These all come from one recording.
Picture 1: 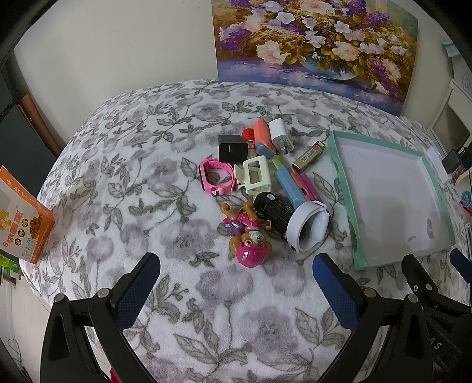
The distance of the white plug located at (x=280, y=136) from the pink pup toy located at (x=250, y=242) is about 16.8 cm.
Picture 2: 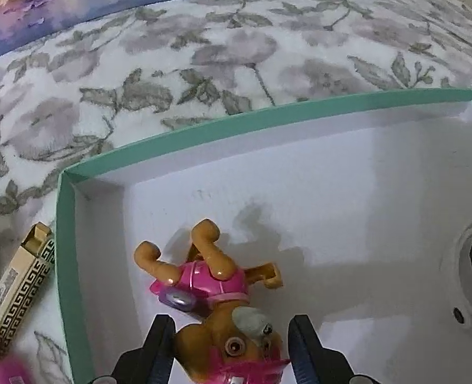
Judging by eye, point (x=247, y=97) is 21.8 cm from the camera.
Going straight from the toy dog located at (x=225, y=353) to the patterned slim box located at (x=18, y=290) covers 11.9 cm.
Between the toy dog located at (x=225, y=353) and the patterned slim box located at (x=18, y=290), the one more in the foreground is the toy dog.
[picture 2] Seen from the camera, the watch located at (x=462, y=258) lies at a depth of 13.9 cm.
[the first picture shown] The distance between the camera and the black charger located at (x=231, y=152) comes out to 25.6 cm.
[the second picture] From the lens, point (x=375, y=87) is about 22.8 cm away.
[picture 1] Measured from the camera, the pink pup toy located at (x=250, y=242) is 19.2 cm away.
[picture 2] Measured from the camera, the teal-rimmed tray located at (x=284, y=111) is 17.4 cm away.
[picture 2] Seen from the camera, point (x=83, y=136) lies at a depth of 20.5 cm.
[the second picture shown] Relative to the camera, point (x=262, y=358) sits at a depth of 10.3 cm.
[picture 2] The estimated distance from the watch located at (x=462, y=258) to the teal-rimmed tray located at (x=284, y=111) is 12.7 cm.
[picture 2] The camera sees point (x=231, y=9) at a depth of 28.6 cm.
